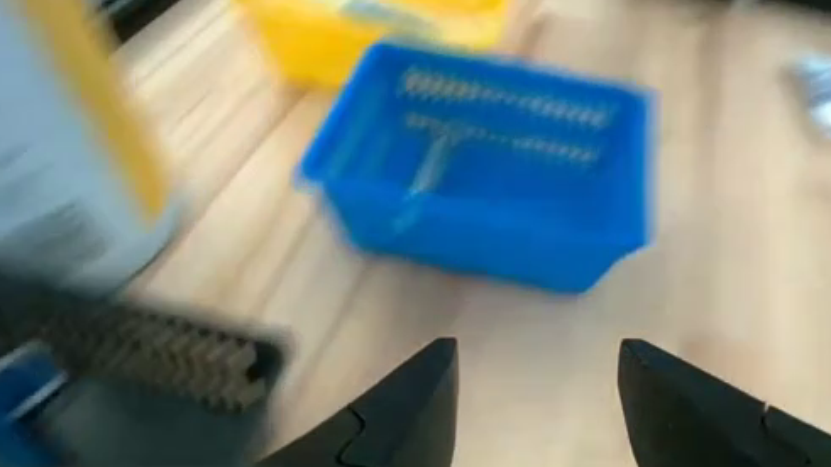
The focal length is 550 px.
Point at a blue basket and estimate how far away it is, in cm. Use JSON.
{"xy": [478, 156], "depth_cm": 32.7}
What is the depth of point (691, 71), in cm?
40.6
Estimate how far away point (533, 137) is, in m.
0.32
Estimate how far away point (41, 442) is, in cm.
20.8
